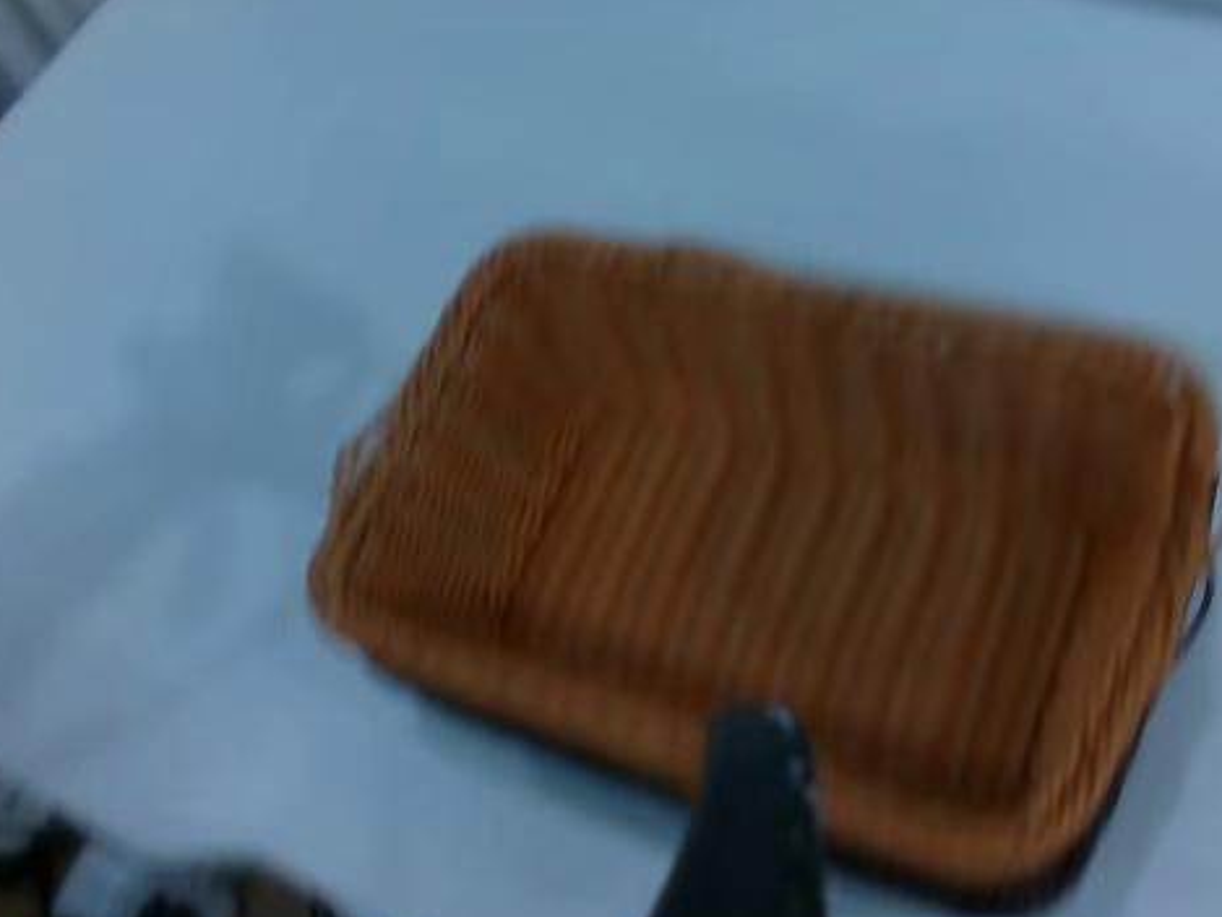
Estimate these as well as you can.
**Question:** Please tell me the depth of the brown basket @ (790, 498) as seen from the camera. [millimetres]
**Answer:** 681 mm

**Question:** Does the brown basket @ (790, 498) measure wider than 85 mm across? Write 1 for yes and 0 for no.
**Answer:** 1

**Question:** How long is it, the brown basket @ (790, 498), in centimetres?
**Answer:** 30 cm

